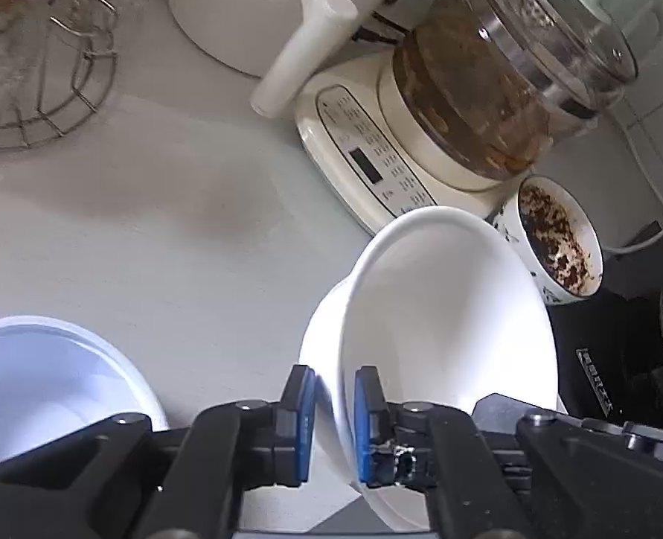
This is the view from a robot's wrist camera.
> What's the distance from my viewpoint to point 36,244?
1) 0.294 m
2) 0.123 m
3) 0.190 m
1
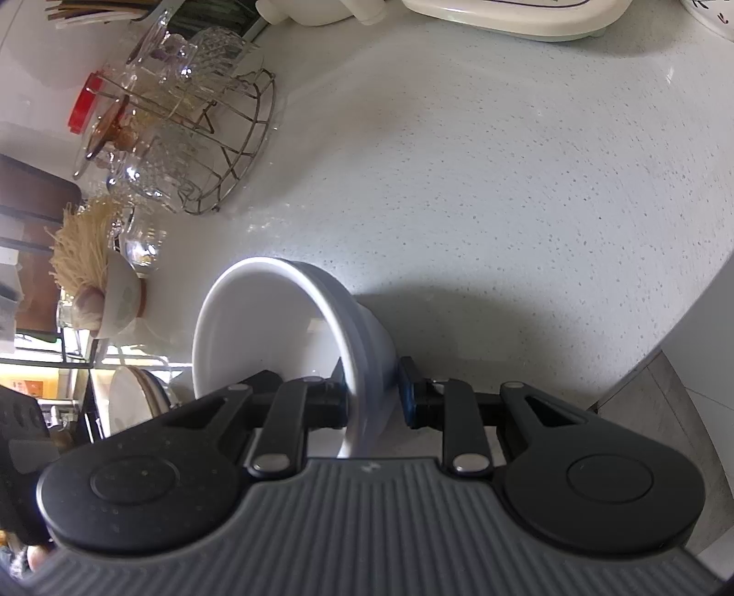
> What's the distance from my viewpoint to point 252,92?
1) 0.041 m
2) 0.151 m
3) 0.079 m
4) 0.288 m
4
